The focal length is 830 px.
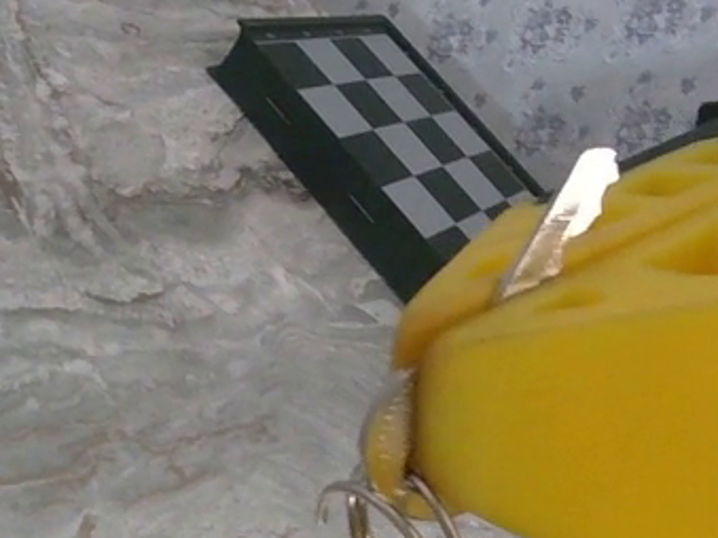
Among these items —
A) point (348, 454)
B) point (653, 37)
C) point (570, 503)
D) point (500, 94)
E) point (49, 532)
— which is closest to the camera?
point (570, 503)

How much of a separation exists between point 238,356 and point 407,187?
169 mm

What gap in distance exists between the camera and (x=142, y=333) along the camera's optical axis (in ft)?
1.197

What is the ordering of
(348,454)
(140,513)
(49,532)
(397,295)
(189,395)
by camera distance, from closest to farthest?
(49,532)
(140,513)
(189,395)
(348,454)
(397,295)

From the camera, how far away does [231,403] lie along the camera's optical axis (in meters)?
0.370

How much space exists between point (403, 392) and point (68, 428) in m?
0.268

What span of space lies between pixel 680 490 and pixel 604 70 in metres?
0.675

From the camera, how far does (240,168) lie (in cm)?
48.7

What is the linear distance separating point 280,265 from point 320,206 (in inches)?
2.82

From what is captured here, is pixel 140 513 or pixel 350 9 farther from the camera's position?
pixel 350 9

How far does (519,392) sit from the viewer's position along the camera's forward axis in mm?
71

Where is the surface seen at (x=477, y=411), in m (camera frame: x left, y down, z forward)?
(-0.010, 0.013, 0.073)

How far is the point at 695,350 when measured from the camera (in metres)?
0.066

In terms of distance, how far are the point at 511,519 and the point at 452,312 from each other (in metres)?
0.019

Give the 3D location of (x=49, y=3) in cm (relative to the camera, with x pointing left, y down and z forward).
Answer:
(18.0, -15.4, 47.8)

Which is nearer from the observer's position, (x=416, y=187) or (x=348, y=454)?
(x=348, y=454)

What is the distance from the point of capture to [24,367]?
0.318 m

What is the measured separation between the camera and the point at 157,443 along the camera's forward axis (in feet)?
1.090

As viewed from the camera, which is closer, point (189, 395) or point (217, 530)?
point (217, 530)

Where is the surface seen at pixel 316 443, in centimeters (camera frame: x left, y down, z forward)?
(2.0, 8.1, 38.5)

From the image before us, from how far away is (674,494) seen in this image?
0.222 ft

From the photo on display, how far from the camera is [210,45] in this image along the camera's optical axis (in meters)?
0.557

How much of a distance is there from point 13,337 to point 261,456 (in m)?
0.115
